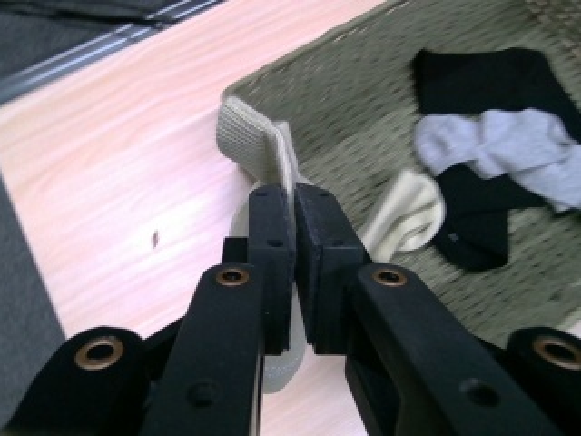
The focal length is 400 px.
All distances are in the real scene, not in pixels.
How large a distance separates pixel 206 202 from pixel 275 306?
31.4cm

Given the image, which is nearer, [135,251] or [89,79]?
[135,251]

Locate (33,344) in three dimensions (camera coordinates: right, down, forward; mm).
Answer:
(-640, 315, 930)

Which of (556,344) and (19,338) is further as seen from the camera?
(19,338)

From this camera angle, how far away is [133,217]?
380mm

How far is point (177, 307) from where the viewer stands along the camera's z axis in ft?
1.176

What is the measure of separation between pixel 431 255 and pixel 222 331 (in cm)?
35.0

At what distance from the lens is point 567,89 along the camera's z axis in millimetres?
439

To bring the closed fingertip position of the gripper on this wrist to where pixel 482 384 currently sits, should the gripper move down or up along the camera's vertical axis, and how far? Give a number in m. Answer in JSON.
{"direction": "down", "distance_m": 0.020}

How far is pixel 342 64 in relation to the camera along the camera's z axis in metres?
0.357

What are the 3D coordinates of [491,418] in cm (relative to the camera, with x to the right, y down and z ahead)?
(2.4, 2.4, 4.8)

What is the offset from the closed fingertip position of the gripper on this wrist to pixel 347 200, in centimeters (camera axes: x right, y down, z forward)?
(5.3, -1.9, 28.0)

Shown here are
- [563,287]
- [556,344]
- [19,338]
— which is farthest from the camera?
[19,338]

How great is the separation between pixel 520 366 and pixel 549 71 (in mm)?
478

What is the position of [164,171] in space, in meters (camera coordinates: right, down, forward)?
(-0.130, -0.047, 0.396)

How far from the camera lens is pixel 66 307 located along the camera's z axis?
35.3 centimetres

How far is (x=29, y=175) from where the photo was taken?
38.8 centimetres

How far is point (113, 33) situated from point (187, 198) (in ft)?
3.637

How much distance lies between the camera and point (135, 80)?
16.70 inches

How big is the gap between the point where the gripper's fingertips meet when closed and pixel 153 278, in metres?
0.290

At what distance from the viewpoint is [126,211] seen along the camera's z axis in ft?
1.252

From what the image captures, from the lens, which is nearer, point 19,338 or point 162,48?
point 162,48

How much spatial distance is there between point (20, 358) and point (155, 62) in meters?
0.878

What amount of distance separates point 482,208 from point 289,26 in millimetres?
287

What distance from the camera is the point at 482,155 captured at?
1.267ft

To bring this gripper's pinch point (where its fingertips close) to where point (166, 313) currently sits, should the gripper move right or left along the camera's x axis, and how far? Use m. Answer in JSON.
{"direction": "left", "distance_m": 0.117}

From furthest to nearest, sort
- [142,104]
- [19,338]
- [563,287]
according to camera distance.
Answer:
[19,338], [142,104], [563,287]
